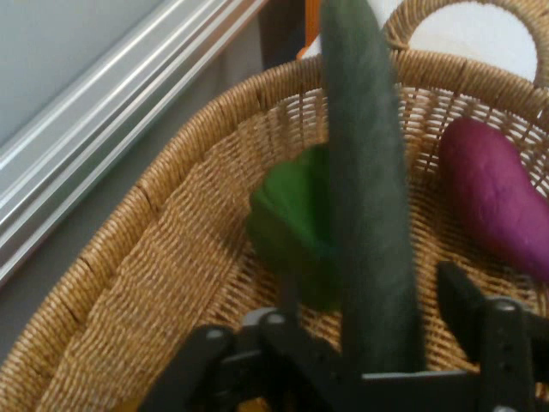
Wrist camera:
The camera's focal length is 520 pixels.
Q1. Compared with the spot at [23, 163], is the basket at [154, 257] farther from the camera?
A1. no

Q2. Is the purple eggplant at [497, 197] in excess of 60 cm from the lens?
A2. no

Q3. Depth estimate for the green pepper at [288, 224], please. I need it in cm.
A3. The image puts the green pepper at [288, 224] at a depth of 25.1 cm.

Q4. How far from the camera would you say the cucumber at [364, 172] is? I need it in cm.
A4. Judging by eye, the cucumber at [364, 172] is 19.3 cm from the camera.

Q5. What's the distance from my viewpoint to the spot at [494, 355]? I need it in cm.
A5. The spot at [494, 355] is at a depth of 11.0 cm.

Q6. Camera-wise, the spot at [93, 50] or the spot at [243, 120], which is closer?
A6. Of the spot at [93, 50] and the spot at [243, 120], nearest the camera position is the spot at [243, 120].

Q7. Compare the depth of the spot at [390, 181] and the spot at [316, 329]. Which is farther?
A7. Of the pair the spot at [390, 181] and the spot at [316, 329], the one farther out is the spot at [316, 329].

